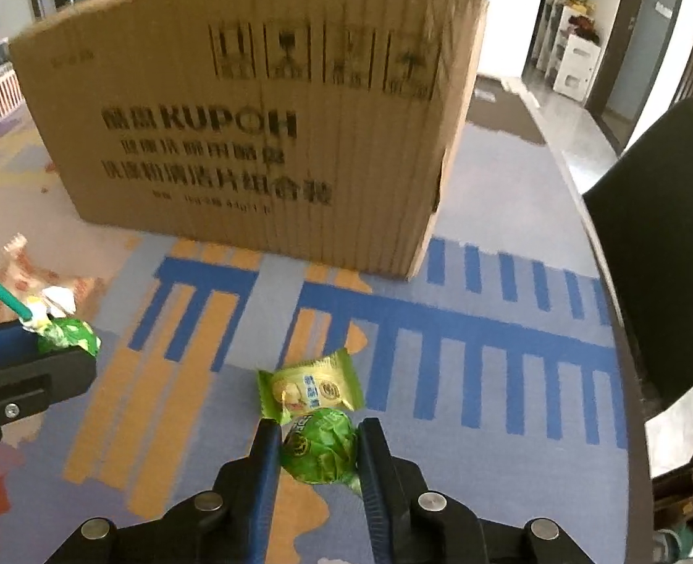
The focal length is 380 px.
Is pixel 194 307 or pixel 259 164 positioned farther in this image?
pixel 194 307

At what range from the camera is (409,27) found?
0.101 metres

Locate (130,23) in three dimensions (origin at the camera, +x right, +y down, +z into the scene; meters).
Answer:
(-0.082, -0.107, 0.108)

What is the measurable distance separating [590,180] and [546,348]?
2.132 meters

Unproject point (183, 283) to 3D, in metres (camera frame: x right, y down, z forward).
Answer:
(-0.090, -0.001, 0.198)

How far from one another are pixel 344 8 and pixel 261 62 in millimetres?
37

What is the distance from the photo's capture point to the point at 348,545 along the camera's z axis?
0.123 meters

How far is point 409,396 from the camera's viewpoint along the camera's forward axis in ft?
0.546

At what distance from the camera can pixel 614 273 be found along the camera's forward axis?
549 mm

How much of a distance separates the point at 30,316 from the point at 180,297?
0.094 meters

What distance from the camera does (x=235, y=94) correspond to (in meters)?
0.133

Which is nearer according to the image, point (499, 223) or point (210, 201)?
point (210, 201)

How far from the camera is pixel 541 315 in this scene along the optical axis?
0.201 metres

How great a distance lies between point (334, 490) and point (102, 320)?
0.151m

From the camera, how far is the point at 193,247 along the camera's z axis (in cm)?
21.4

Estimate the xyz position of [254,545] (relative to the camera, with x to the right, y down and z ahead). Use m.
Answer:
(-0.018, 0.051, 0.060)

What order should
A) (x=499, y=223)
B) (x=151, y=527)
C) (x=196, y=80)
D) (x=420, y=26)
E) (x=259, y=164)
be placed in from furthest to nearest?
(x=499, y=223) → (x=259, y=164) → (x=196, y=80) → (x=420, y=26) → (x=151, y=527)

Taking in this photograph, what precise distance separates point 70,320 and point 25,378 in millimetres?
31

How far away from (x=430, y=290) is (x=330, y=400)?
87mm

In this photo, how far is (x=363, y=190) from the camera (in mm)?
161

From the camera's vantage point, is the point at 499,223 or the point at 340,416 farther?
the point at 499,223

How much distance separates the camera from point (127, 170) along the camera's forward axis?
0.580 feet

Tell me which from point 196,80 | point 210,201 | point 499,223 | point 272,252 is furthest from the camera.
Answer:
point 499,223
